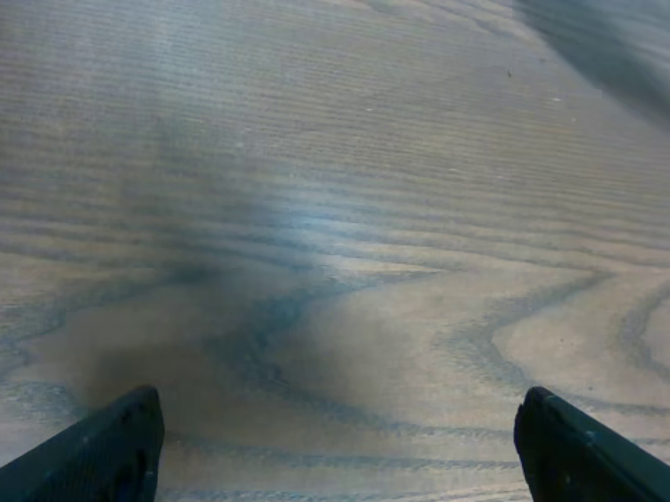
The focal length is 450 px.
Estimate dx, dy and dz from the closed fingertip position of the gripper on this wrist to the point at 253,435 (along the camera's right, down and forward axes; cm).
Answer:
(-3.1, 3.8, 8.0)

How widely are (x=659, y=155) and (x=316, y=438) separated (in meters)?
0.310

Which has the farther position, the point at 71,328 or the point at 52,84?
the point at 52,84

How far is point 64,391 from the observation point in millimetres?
163

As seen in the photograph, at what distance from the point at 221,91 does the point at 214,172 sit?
0.160 ft

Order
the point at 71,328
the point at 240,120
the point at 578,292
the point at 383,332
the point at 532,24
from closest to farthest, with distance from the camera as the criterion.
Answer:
the point at 71,328
the point at 383,332
the point at 240,120
the point at 578,292
the point at 532,24

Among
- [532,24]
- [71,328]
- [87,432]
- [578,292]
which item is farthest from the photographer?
[532,24]

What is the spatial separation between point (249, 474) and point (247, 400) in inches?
1.05

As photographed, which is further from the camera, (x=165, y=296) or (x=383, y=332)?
(x=383, y=332)

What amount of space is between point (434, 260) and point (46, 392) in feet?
0.573

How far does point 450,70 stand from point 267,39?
11.7 cm

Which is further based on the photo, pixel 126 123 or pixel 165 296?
pixel 126 123

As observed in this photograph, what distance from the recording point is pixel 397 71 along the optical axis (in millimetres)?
274

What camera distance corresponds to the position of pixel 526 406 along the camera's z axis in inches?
3.61

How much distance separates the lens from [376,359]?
0.658 feet

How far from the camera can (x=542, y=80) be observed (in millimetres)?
313

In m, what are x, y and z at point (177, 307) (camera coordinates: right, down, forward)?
(-0.064, 0.023, 0.185)

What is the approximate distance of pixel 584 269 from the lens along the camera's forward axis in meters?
0.256

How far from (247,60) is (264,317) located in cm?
14.2

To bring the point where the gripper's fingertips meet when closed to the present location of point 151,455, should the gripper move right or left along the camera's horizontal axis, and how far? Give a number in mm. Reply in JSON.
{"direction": "left", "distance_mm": 39}

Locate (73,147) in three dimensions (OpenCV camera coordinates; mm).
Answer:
(-115, -46, 198)

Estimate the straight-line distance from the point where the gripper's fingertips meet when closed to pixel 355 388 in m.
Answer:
0.101

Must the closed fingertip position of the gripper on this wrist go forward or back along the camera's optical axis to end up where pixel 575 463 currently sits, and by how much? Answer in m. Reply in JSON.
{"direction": "back", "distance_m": 0.022}

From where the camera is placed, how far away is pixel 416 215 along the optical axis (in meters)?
0.237

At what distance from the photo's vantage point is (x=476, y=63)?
0.299 m

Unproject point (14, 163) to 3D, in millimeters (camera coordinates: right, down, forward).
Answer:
(-134, -36, 188)

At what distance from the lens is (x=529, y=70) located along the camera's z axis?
1.026 feet
